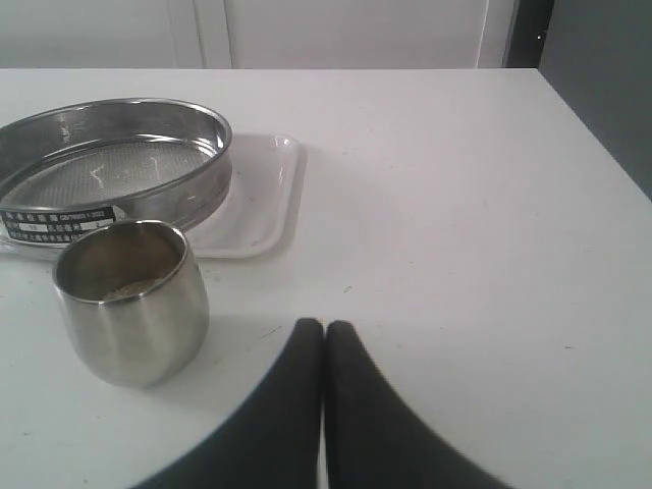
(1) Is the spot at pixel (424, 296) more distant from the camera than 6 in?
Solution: Yep.
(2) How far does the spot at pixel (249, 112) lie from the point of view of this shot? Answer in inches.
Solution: Somewhere near 23.9 in.
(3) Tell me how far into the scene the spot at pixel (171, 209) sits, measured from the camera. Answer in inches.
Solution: 14.7 in from the camera.
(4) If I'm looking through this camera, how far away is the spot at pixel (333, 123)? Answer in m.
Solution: I'd say 0.576 m.
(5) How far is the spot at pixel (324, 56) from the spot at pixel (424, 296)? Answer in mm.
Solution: They're about 586 mm apart.
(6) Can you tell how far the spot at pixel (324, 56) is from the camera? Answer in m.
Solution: Somewhere near 0.833 m.
